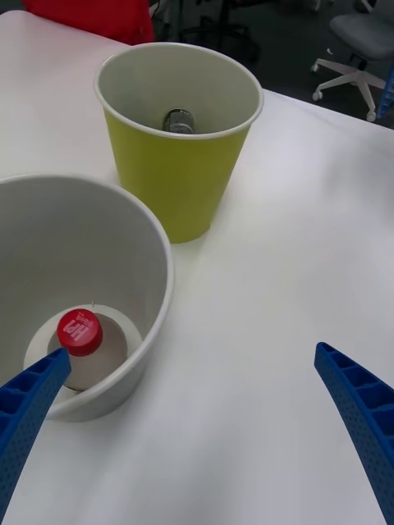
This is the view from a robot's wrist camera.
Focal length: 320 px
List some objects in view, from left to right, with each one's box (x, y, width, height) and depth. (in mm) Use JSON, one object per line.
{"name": "white bucket", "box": [0, 175, 173, 246], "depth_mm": 352}
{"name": "red chair", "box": [24, 0, 129, 45], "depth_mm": 883}
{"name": "bottle with red cap", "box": [57, 308, 70, 82], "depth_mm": 369}
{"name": "yellow-green bucket", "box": [95, 43, 168, 200], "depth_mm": 396}
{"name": "dark metal can", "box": [163, 109, 32, 26], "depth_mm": 470}
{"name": "gray office chair", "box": [312, 0, 82, 121], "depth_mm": 2016}

